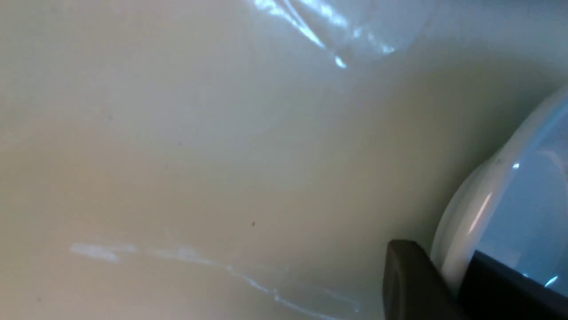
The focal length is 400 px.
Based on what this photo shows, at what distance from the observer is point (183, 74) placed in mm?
89

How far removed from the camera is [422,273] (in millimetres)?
90

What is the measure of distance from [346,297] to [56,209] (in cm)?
8.9

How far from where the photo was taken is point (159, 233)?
0.332 feet

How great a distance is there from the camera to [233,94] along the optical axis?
95 millimetres

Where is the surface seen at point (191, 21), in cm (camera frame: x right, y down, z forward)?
(-2.0, -3.0, 8.5)

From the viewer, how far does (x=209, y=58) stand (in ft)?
0.293

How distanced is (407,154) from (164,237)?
73mm

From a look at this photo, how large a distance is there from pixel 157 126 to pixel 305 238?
54 mm

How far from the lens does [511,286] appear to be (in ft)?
0.270

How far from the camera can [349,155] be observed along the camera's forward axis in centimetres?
11.3

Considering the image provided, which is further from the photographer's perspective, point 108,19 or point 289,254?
point 289,254

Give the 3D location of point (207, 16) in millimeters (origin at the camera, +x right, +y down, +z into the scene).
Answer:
(-17, -32, 86)

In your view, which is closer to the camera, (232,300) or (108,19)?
(108,19)

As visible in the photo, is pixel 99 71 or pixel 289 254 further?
pixel 289 254

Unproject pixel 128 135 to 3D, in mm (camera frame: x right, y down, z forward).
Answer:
(-35, -7, 90)

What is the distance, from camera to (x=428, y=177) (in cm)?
12.6

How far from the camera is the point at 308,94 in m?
0.101

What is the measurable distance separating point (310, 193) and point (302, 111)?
0.080ft

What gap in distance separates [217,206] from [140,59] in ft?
0.133
